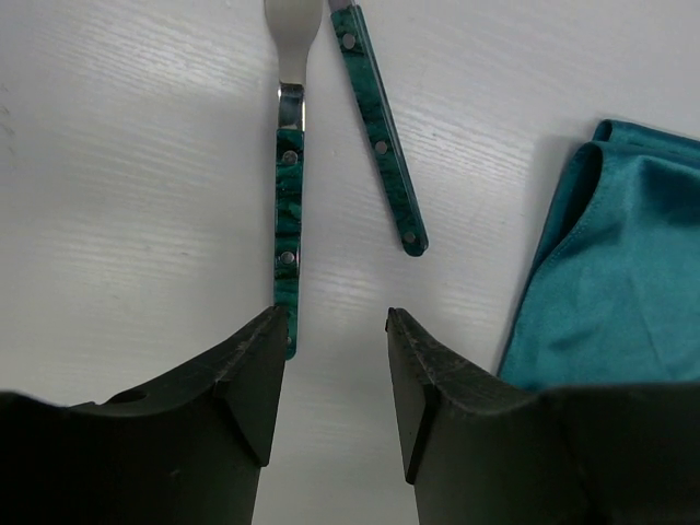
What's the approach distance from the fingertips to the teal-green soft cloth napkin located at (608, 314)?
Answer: 2.6 in.
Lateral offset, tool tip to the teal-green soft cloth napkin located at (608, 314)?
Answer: Right: 6.6 in.
